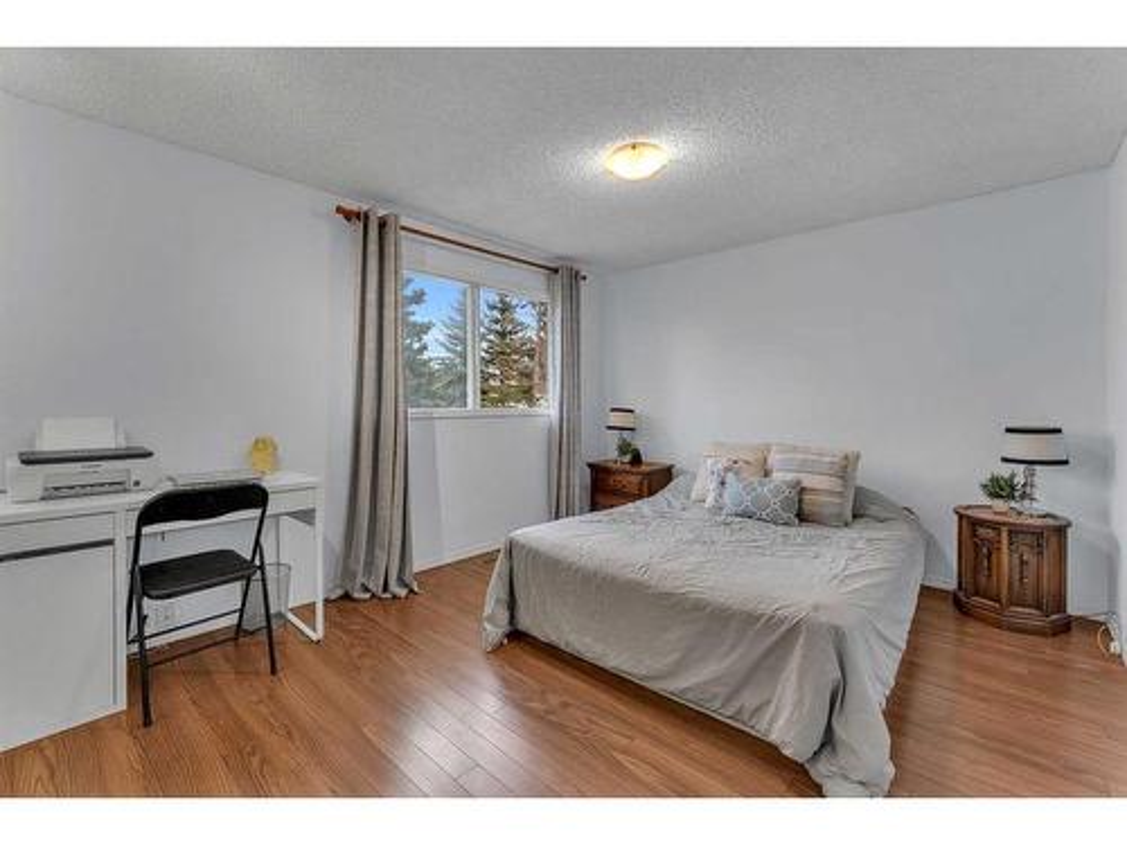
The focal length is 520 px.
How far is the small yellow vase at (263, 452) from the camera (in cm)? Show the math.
Edges: (263, 435), (263, 475)
Physical span: about 20.6 cm
Span in pixels = 475 - 435 = 40 px
Distance = focal length * physical span / span in pixels = 520 * 20.6 / 40 = 267.8 cm
